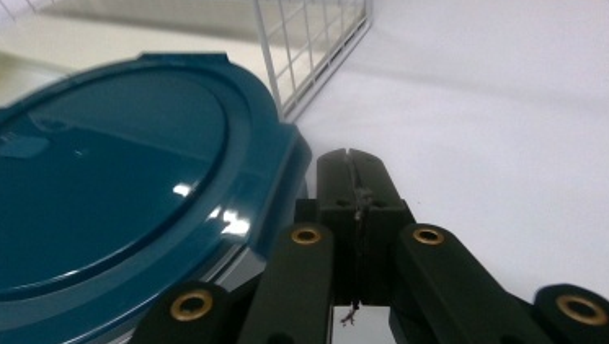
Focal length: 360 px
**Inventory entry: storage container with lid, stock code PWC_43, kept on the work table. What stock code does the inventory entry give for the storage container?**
The stock code is PWC_43.

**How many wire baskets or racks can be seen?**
There is one, at the top of the picture.

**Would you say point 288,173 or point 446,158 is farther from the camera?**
It's point 446,158.

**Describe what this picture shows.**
A black gripper with brass-coloured fittings is over a white surface, beside a container with a shiny teal lid and a white wire basket or rack.

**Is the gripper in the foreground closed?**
Yes, its fingers are together.

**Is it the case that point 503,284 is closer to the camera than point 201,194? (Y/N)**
N.

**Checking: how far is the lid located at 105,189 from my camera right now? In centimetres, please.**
Estimated at 11.7 cm.

